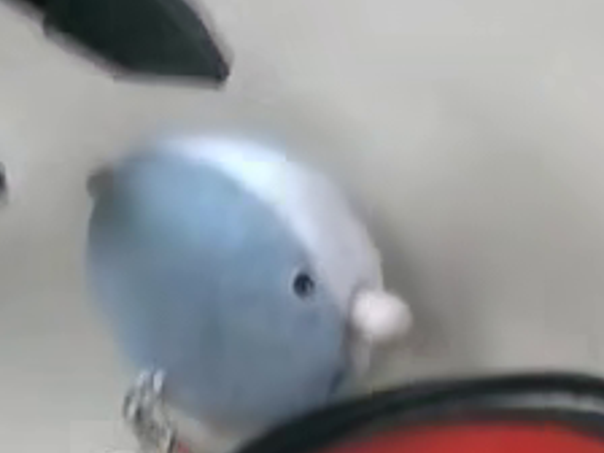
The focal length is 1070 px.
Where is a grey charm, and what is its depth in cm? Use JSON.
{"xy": [230, 279], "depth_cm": 24.7}
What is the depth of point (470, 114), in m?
0.37
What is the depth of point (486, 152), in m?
0.36
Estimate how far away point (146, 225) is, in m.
0.25
